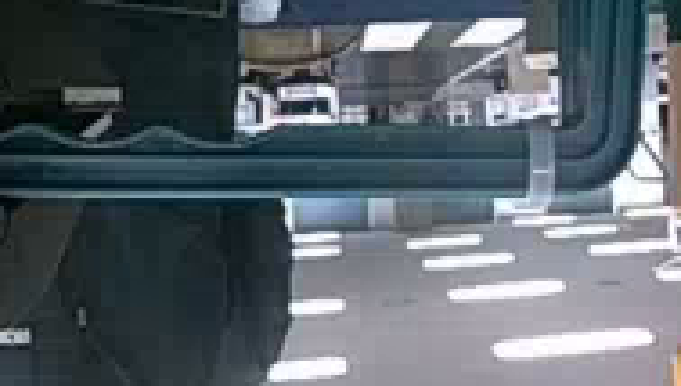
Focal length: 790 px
Looking through the camera, the spot at (x=394, y=5) is about 168 cm away.
Looking through the camera, the spot at (x=214, y=81) is about 115 cm away.
Looking through the camera, the spot at (x=84, y=384) is about 107 cm away.
Looking through the camera, the spot at (x=41, y=174) is about 12 cm away.
